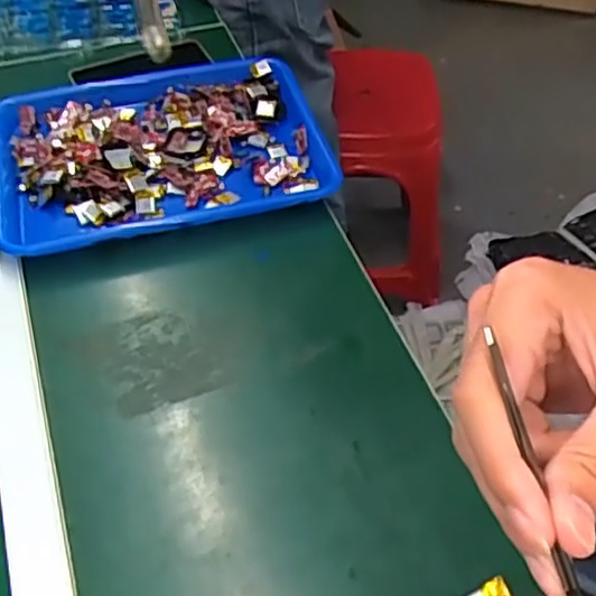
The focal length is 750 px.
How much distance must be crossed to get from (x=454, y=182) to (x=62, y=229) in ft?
3.90

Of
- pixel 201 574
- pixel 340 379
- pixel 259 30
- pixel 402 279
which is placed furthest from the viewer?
pixel 402 279

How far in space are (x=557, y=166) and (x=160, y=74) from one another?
4.114 feet

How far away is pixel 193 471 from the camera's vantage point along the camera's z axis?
0.55 metres

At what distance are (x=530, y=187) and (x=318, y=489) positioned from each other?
1.39 meters

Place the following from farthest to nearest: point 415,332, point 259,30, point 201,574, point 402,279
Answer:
point 402,279, point 415,332, point 259,30, point 201,574

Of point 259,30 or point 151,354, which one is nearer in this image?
point 151,354

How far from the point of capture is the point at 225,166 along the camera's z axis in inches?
30.21

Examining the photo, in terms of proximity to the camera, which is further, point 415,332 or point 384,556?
point 415,332

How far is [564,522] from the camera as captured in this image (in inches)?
8.95

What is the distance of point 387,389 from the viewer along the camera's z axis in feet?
1.92

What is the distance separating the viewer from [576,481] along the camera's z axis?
23.8cm

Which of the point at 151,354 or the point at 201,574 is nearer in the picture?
the point at 201,574

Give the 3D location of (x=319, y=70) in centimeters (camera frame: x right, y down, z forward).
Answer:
(3.1, -32.8, 110.1)

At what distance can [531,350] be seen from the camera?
247 mm

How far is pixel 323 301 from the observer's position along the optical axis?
660 mm

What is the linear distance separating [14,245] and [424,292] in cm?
94.7

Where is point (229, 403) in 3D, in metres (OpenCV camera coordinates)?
(-0.055, 0.084, 0.592)

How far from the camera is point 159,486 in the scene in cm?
54.2

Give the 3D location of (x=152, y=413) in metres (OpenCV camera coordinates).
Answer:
(-0.114, 0.091, 0.583)

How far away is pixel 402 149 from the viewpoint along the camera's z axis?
1288 mm

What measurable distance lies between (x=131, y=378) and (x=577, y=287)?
42.4cm

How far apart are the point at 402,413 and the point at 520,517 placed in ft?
1.11
